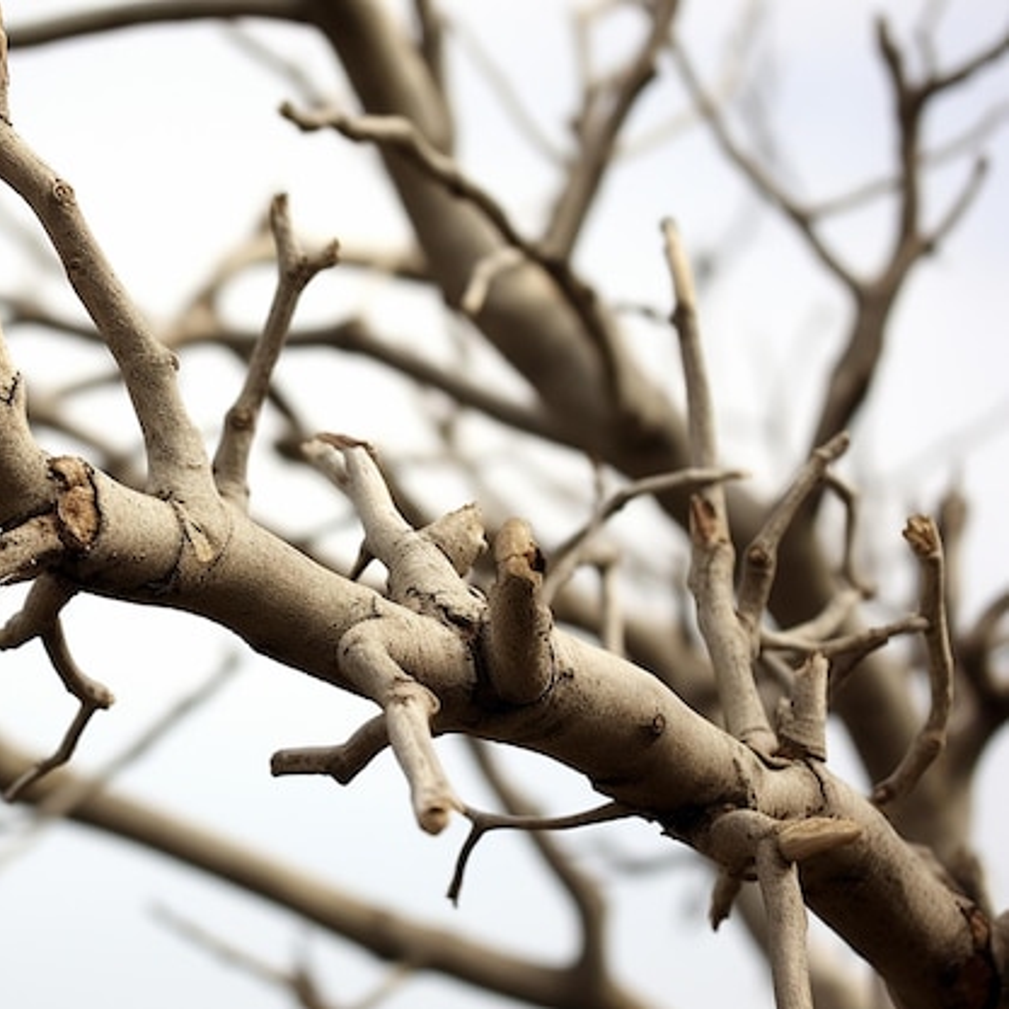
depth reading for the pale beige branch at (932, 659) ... 984 millimetres.
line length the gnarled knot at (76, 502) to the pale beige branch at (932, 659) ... 385 millimetres.
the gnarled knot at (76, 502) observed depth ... 751 millimetres.
